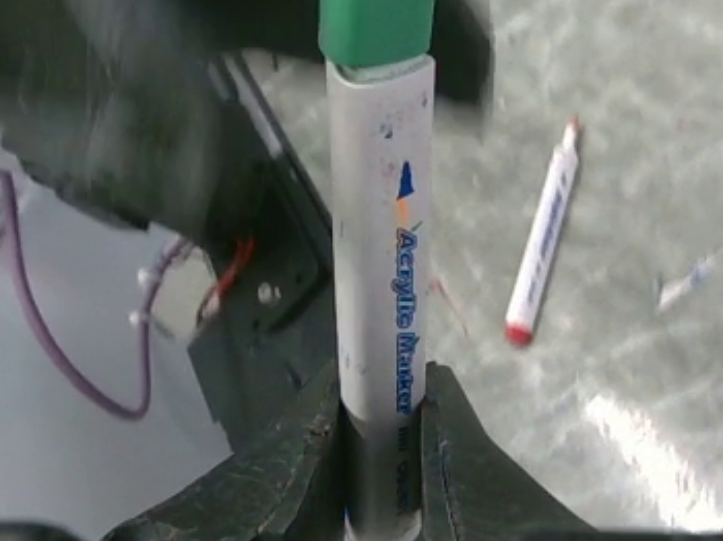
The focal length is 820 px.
Find the distance between pixel x=228, y=186 and the camera. Round it.
Answer:
around 51cm
Between pixel x=327, y=519 and pixel x=567, y=329, what's the distance? Round it.
Answer:
around 28cm
I'd like the distance from the camera to pixel x=579, y=263. Round it.
Answer:
around 36cm
is pixel x=1, y=490 nearer to camera compared to pixel x=567, y=329
(Y/N)
Answer:
N
